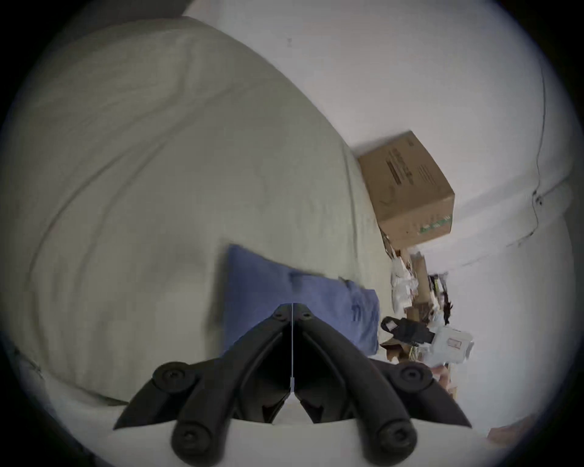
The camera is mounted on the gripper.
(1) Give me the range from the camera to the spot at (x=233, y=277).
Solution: 7.0 inches.
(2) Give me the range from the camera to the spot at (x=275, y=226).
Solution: 10.2 inches.
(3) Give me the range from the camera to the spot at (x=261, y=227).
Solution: 9.3 inches.
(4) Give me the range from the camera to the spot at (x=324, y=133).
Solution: 27.3 inches.
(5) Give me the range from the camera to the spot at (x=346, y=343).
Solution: 2.5 inches.
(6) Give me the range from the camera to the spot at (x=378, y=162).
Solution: 41.4 inches.
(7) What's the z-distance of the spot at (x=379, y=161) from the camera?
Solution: 41.1 inches.
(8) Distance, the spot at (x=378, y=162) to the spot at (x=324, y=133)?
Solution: 22.9 inches.
